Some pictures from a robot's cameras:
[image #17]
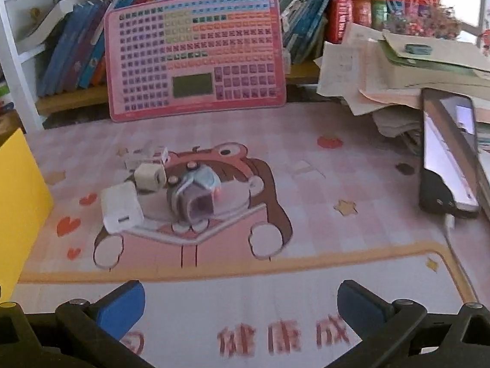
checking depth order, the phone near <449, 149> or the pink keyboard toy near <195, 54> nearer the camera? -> the phone
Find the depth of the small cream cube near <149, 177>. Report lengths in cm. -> 37.3 cm
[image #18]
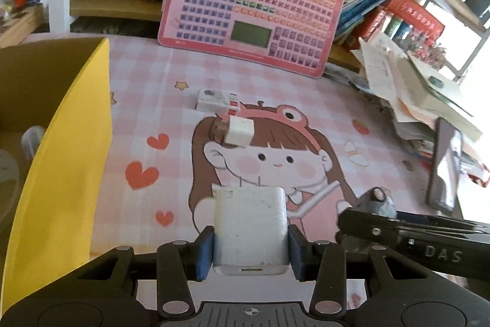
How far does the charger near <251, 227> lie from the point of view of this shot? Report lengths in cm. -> 14.0 cm
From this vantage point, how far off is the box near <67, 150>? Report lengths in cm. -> 12.6 cm
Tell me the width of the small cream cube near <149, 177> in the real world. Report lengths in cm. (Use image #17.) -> 4.1 cm
